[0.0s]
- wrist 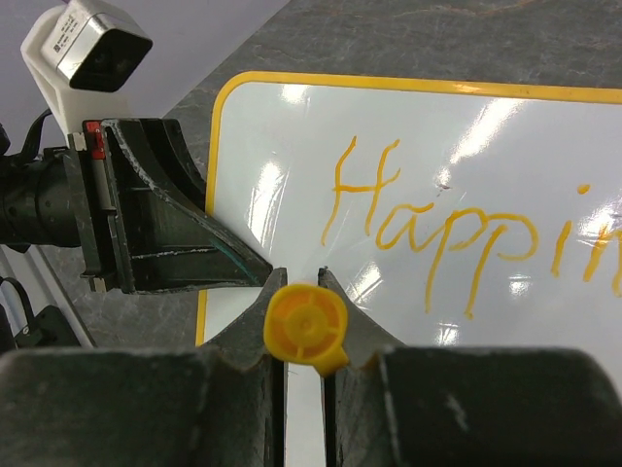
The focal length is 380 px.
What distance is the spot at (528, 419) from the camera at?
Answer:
About 3.1 cm.
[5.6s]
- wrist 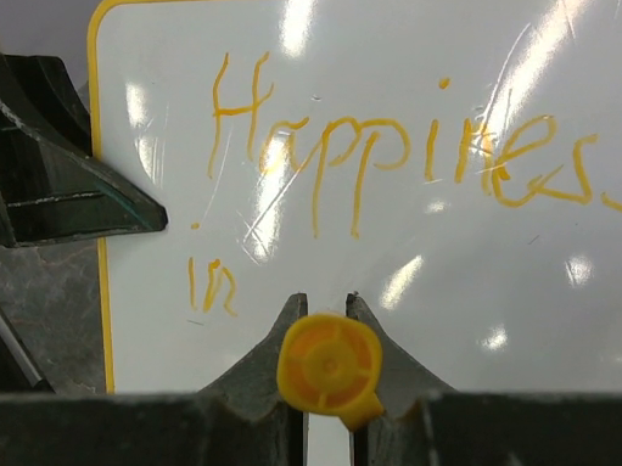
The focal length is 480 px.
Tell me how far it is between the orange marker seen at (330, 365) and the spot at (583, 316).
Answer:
About 14.5 cm.
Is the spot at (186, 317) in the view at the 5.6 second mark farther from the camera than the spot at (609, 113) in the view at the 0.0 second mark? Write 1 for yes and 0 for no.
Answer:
1
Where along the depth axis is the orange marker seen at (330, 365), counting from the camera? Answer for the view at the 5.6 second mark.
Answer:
About 7.8 cm.
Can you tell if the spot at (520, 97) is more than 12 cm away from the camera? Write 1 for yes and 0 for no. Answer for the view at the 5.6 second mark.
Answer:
1
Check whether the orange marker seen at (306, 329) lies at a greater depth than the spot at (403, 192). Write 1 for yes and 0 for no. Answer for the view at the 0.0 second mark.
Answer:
0
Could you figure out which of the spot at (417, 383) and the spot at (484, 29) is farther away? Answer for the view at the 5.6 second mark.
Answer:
The spot at (484, 29).
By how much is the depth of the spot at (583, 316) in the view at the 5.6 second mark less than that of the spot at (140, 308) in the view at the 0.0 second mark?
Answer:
22.7 cm.
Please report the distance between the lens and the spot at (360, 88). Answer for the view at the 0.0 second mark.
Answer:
About 19.3 cm.
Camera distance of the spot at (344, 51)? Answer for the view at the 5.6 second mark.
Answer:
About 20.8 cm.
